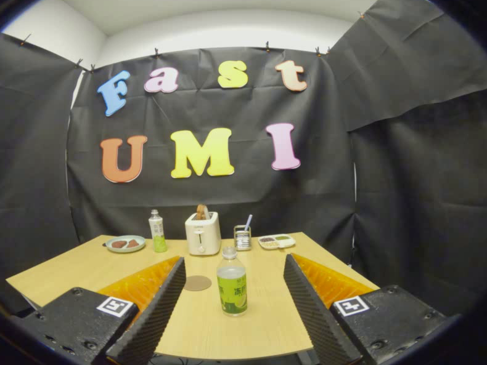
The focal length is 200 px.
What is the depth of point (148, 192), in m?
1.023
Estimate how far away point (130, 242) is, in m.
0.817
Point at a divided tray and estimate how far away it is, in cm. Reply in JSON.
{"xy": [277, 241], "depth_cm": 82.1}
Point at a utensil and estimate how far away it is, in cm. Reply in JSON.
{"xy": [242, 237], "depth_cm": 81.7}
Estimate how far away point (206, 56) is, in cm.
109.2
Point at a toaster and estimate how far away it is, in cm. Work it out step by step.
Pixel: (203, 233)
Edge pixels: (186, 235), (220, 232)
Span in pixels = sqrt((220 - 186)^2 + (235 - 232)^2) = 34 px
Real span ≈ 13.9 cm
Distance from the camera = focal length * real span / span in pixels = 200 * 13.9 / 34 = 81.8 cm
